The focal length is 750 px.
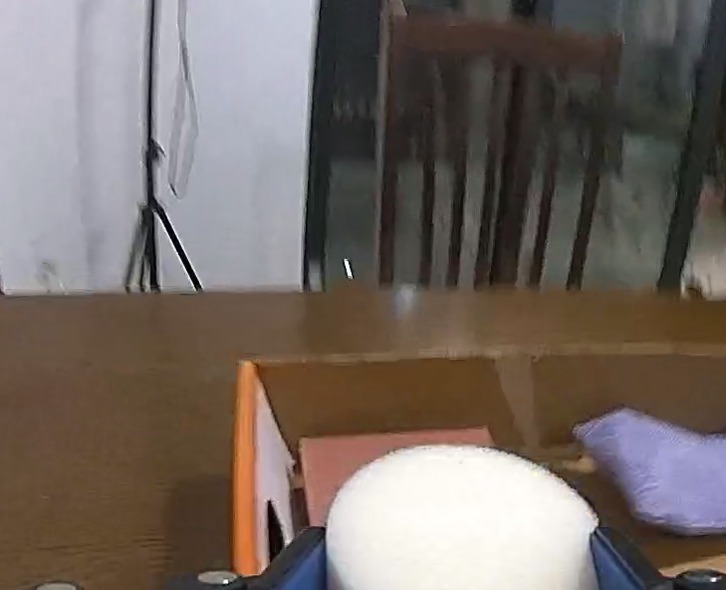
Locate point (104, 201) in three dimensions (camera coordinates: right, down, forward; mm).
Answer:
(-669, -246, 1832)

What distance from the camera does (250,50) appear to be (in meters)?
1.736

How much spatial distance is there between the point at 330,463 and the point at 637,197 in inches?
81.18

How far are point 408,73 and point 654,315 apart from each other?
2.292 ft

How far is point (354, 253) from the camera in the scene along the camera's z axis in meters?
2.121

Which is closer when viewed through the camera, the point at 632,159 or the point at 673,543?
the point at 673,543

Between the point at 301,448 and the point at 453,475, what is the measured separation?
9.19 inches

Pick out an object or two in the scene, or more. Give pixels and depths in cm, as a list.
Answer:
- light stand (152, 96): 157.1 cm
- brown table (20, 416): 42.5 cm
- round white foam puck (458, 575): 12.0 cm

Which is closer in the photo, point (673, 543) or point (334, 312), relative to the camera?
point (673, 543)

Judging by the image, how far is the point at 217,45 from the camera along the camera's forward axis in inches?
67.60

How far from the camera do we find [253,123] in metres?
1.812

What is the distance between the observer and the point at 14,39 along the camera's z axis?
1230 millimetres

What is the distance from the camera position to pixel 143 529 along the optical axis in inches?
13.49

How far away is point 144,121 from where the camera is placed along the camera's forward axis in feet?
5.216

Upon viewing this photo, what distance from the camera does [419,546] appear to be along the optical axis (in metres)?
0.124

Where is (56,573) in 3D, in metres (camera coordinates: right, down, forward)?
(-0.147, 0.125, 0.310)

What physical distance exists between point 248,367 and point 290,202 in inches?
62.20

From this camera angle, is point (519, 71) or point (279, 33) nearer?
point (519, 71)
